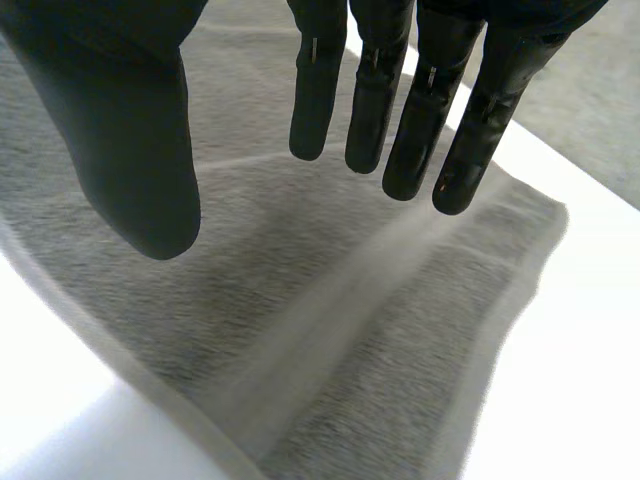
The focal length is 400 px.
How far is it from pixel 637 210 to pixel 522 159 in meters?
0.189

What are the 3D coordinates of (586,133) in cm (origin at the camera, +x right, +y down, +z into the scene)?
(38.8, -14.8, 56.0)

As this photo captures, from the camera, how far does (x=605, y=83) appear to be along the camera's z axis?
528 millimetres

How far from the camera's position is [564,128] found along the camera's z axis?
0.574m

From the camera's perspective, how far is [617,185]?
1.837 ft

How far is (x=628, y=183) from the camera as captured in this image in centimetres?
55.2

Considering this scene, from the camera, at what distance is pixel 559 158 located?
0.573m

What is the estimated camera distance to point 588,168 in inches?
22.53

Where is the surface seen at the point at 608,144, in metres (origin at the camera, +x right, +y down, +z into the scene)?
(0.411, -0.130, 0.549)

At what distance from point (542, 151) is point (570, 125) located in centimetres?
5.5

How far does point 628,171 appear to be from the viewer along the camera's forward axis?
54.7cm

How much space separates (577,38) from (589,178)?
19.2cm

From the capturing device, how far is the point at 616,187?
1.839ft

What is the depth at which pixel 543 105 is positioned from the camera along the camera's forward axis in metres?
0.579

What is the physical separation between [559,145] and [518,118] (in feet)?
0.235

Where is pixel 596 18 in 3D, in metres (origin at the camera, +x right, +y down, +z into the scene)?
(0.365, -0.285, 0.509)
